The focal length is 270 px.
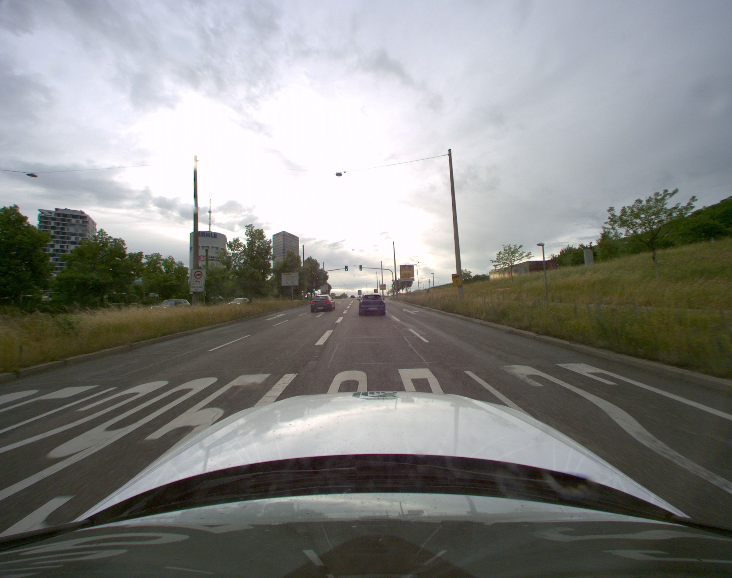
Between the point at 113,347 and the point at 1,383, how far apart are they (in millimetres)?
3059

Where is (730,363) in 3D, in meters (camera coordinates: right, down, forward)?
(5.67, 1.19, 4.32)

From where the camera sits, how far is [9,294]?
2569 centimetres

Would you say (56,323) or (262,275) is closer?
(56,323)

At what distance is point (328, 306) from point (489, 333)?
14388mm

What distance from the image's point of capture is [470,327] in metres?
11.0

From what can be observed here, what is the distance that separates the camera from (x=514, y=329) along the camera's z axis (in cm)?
946

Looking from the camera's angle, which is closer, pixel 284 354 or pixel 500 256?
pixel 284 354

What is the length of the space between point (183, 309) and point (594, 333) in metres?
18.0

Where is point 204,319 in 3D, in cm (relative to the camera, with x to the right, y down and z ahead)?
(-891, 169, 1467)

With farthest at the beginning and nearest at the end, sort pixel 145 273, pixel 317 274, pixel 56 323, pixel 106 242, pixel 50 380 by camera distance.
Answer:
1. pixel 317 274
2. pixel 145 273
3. pixel 106 242
4. pixel 56 323
5. pixel 50 380

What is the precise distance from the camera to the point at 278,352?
7230 millimetres

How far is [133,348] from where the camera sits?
928 cm

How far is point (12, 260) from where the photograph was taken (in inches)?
936

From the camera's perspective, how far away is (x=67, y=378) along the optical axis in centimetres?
603

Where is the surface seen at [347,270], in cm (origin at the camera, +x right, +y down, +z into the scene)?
(-464, -330, 5369)

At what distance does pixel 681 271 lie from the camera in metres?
15.6

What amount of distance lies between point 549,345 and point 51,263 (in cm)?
3908

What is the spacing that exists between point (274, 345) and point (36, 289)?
34.9 meters

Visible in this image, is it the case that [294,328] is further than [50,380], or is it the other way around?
[294,328]

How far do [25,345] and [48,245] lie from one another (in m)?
28.5

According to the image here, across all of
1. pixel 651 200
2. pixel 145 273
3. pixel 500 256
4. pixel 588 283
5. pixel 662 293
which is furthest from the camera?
pixel 145 273

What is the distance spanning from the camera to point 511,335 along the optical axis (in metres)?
8.78
